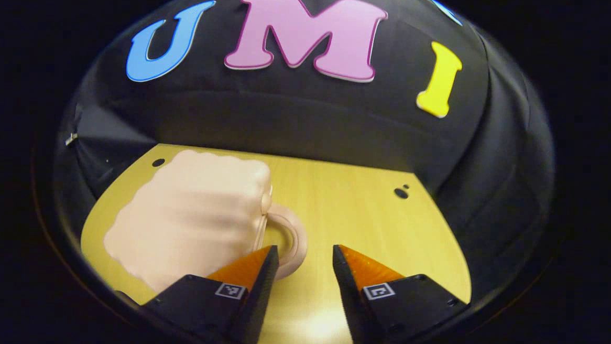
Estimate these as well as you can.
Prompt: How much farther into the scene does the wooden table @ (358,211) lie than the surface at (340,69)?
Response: Around 0.086 m deeper.

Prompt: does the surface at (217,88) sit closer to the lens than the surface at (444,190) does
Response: Yep

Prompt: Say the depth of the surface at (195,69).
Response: The camera is 0.273 m from the surface at (195,69).

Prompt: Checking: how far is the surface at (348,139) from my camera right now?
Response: I'd say 0.455 m.

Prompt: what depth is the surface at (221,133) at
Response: 0.462 m from the camera.

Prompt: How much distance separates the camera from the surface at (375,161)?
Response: 0.514 m from the camera.

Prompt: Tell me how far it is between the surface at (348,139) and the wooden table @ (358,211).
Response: ~0.227 m

